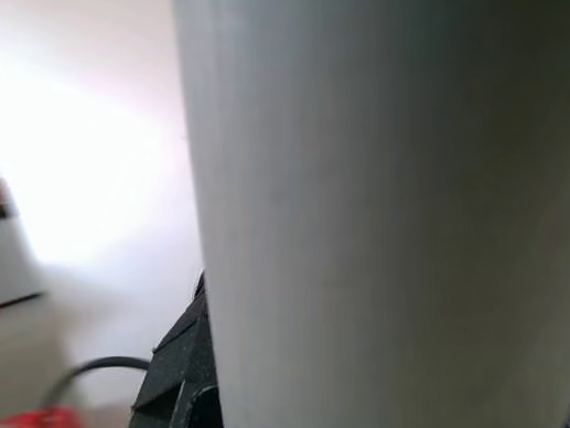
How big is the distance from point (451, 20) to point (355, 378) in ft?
0.139

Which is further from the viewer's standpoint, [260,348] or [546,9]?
[260,348]

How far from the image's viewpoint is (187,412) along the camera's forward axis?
0.063m

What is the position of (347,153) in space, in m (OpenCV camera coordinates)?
(0.006, -0.006, 0.045)

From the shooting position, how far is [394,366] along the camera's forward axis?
0.054 m

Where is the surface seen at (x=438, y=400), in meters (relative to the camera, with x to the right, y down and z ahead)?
(0.020, 0.024, 0.057)

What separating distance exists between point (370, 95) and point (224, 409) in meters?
0.049

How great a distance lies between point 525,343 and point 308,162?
35 mm

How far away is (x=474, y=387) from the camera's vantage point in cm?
5.6

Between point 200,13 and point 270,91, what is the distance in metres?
0.012

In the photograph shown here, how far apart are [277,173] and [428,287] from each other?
2.1 cm

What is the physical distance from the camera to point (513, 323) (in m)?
0.051

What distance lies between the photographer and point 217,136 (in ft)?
0.174

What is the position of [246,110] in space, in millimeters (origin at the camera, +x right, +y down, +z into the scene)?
(-4, -11, 49)

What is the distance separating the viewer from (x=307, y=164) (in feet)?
0.156

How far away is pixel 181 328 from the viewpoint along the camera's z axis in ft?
0.252

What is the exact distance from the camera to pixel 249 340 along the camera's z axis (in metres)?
0.060

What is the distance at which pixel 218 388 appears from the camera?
0.214 ft

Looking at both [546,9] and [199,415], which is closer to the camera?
[546,9]
